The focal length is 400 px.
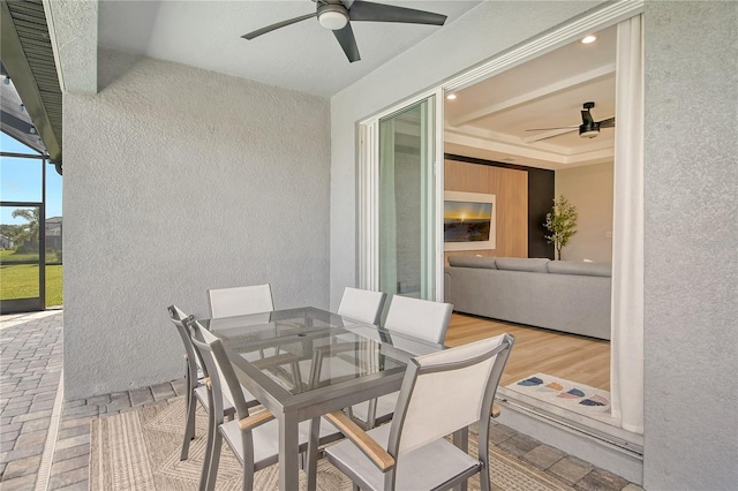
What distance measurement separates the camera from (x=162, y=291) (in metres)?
3.46

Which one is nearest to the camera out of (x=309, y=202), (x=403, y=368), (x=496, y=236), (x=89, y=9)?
(x=403, y=368)

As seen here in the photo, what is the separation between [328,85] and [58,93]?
2579 mm

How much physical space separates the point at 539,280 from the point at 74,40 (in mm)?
4879

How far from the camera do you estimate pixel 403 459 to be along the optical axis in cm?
142

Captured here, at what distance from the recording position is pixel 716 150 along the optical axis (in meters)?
1.63

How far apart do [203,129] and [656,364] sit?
373cm

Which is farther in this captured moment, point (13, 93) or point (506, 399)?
point (13, 93)

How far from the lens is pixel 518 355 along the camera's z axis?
12.6 ft

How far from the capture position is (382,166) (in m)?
3.83

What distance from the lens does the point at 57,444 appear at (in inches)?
94.9

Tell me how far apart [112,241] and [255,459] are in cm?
258

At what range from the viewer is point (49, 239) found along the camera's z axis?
6750mm

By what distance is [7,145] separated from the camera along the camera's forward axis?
653cm

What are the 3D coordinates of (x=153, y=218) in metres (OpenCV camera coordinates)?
(-1.86, -0.23, 3.42)

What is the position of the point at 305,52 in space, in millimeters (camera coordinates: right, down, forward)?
(-532, -1605, 3287)

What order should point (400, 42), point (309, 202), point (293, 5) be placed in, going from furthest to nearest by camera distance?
point (309, 202) → point (400, 42) → point (293, 5)

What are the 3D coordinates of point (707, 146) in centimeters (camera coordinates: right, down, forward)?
(142, -41, 166)

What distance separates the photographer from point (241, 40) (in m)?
3.08

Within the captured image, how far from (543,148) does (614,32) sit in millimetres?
4436

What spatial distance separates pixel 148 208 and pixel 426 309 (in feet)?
8.50

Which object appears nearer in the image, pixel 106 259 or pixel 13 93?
pixel 106 259

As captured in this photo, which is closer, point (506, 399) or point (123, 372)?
point (506, 399)
